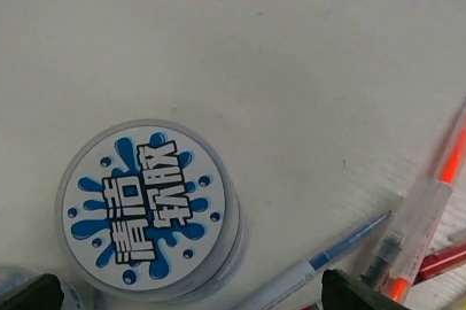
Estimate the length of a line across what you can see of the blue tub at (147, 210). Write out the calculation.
True size: about 6.1 cm
Edge pixels: (65, 246), (232, 185)
Apparent size = sqrt((232 - 65)^2 + (246 - 185)^2) = 178 px
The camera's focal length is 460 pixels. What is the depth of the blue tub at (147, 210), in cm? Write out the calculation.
Distance from the camera = focal length * true size / apparent size = 460 * 6.1 / 178 = 15.8 cm
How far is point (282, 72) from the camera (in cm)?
23.1
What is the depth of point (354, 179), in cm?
21.6
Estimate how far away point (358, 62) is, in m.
0.226
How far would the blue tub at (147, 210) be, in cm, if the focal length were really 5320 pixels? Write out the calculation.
Distance from the camera = focal length * true size / apparent size = 5320 * 6.1 / 178 = 182.3 cm
